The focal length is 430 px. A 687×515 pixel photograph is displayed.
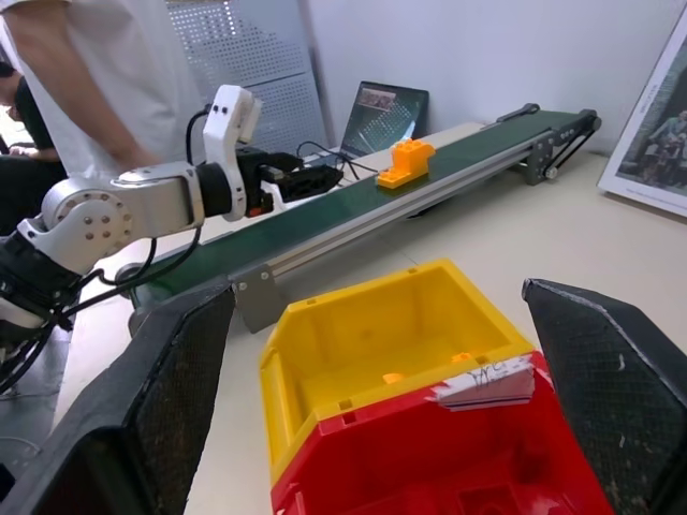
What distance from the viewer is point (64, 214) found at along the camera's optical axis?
0.34 meters

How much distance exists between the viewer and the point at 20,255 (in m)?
0.33

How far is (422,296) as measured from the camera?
0.38m

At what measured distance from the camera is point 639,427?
65 mm

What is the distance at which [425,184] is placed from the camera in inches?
21.11

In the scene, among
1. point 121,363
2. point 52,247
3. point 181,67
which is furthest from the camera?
point 181,67

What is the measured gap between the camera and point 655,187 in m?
0.50

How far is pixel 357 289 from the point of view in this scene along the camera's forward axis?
1.196 ft

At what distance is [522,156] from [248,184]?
395 mm

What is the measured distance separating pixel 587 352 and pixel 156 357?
0.247ft

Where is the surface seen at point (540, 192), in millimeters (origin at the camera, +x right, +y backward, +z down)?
(284, -590, -89)

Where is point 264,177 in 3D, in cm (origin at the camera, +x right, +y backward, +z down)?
(-7.4, -43.9, -8.1)

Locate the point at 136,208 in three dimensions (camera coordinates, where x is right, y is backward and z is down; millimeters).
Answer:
(-172, -366, -41)

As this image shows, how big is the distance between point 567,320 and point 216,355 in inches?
2.80

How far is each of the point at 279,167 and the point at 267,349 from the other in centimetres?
19.8

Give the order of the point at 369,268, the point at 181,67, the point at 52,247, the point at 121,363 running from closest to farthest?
the point at 121,363
the point at 52,247
the point at 369,268
the point at 181,67

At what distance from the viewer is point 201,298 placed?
84 mm

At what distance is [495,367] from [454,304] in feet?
0.37

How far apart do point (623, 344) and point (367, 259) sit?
1.484ft

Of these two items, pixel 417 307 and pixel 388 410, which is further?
pixel 417 307

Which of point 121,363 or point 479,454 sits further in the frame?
point 479,454

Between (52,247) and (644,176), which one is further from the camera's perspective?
(644,176)

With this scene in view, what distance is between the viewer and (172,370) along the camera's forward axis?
0.07m
